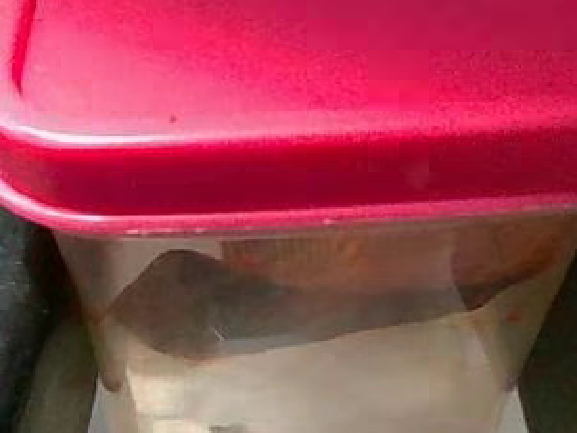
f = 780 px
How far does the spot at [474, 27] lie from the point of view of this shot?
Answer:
7.0 cm
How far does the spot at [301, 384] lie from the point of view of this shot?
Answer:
9.0 cm
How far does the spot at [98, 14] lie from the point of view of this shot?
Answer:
7.2 cm
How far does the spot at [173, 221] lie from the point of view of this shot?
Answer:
6.2 cm
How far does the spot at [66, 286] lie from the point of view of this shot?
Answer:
7.6 cm
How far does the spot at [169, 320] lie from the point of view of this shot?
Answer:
7.9 cm
